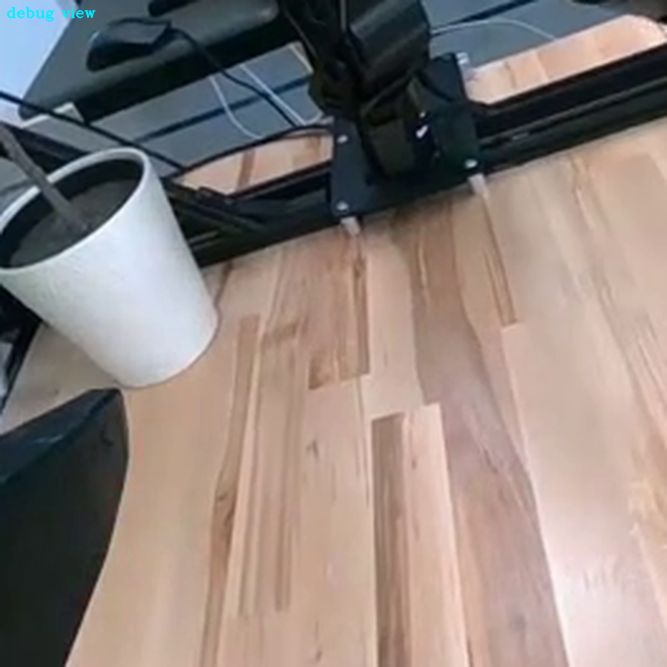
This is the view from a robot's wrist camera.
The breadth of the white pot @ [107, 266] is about 110 mm.
